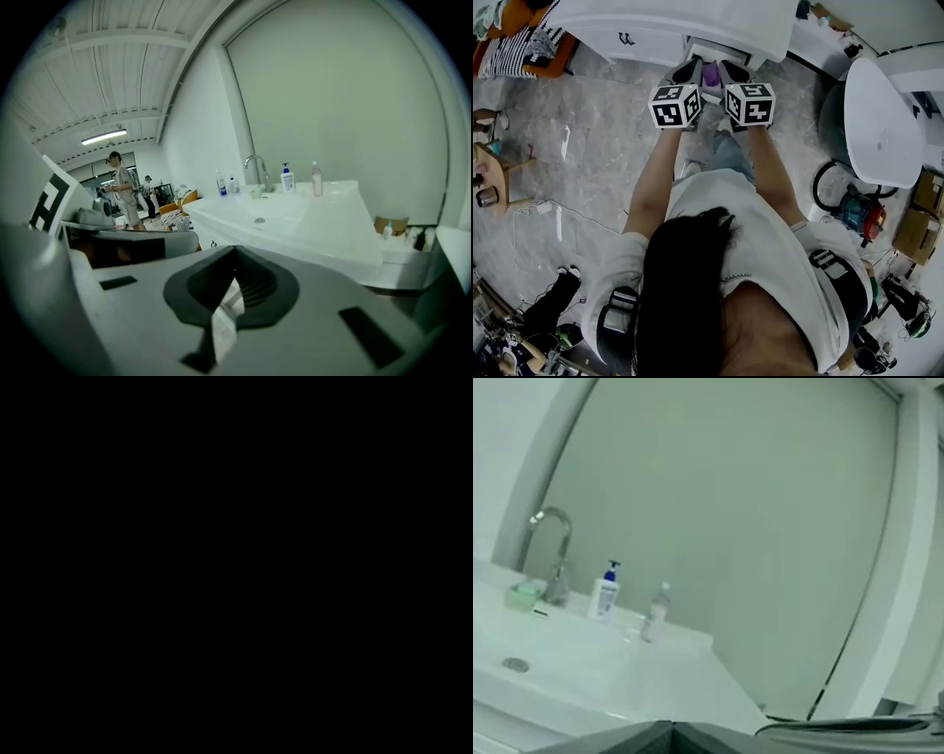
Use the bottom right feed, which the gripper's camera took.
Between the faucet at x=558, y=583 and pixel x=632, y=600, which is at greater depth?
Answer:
Pixel x=632, y=600
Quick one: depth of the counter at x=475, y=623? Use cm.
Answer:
41.7 centimeters
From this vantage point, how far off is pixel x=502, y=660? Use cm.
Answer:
40.3 centimeters
